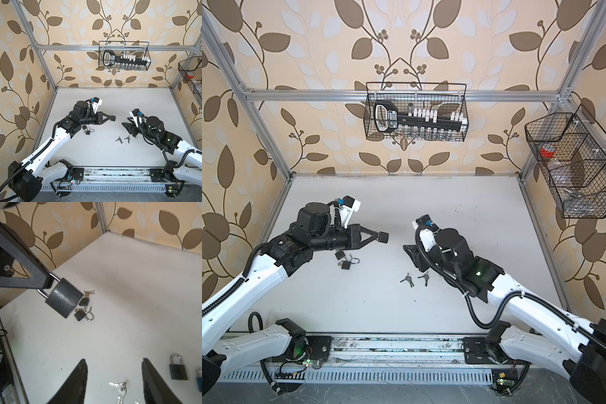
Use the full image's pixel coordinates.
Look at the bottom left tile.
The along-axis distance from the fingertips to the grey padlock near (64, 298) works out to 4.7 centimetres.
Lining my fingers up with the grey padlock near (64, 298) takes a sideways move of 5.3 centimetres to the left.
